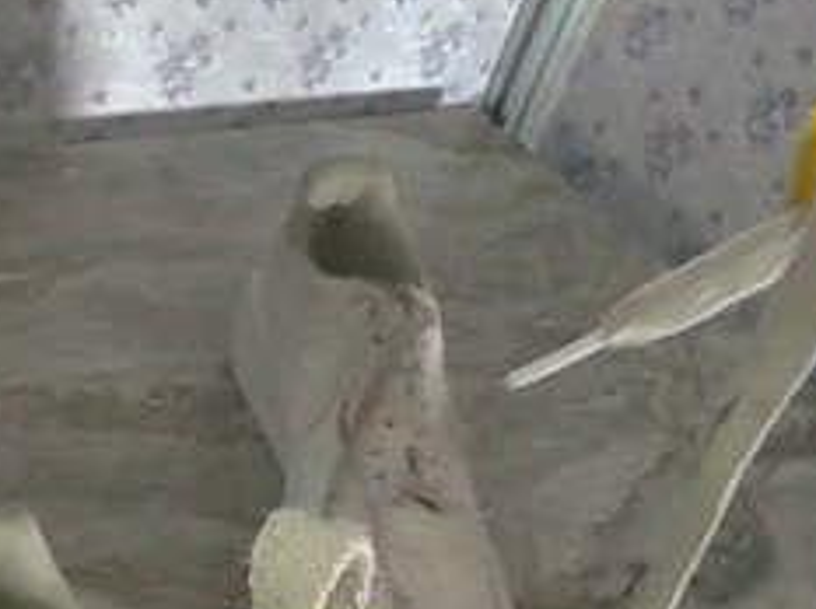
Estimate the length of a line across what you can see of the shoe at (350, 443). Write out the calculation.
True size ≈ 7.5 cm
Opposite edges: (280, 461), (450, 418)
Apparent size = √((450 − 280)² + (461 − 418)²) = 175 px
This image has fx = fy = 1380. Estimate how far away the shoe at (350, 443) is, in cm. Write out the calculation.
Distance = focal length × true size ÷ apparent size = 1380 × 7.5 ÷ 175 = 59.1 cm
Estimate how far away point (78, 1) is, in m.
0.795
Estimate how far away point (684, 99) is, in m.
0.975
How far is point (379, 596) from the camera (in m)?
0.501
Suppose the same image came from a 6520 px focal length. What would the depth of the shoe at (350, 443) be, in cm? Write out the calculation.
Distance = focal length × true size ÷ apparent size = 6520 × 7.5 ÷ 175 = 279.4 cm
